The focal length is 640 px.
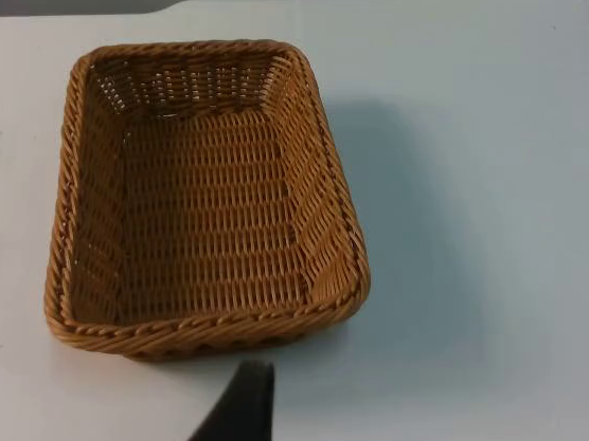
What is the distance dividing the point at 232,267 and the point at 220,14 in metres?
0.361

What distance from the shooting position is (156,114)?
591 millimetres

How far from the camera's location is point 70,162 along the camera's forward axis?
1.508 feet

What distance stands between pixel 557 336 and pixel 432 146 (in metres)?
0.208

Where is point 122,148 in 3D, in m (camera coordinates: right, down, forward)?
(-0.148, -0.062, 0.560)

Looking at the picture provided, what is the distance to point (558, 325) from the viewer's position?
0.458 metres

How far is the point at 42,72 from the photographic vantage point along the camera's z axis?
0.640 metres

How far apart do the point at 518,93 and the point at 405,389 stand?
0.356m

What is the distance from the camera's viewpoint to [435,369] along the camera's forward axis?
432 millimetres

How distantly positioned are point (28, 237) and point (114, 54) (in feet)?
0.554

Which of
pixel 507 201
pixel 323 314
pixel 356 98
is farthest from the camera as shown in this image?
pixel 356 98

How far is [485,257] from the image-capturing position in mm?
499

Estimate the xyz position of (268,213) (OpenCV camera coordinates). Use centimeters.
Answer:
(-2.1, -0.6, 51.5)

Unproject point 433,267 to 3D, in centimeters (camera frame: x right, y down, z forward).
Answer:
(10.6, 3.6, 49.1)

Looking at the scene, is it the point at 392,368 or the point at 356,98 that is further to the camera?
the point at 356,98

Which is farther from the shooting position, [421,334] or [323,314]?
[421,334]

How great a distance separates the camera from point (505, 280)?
0.484m

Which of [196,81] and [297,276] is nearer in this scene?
[297,276]

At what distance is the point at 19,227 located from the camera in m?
0.506

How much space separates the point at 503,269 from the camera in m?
0.491

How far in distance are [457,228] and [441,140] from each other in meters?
0.109

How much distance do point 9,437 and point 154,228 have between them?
0.177 meters

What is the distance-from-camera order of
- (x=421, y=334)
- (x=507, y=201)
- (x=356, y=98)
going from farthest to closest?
(x=356, y=98)
(x=507, y=201)
(x=421, y=334)
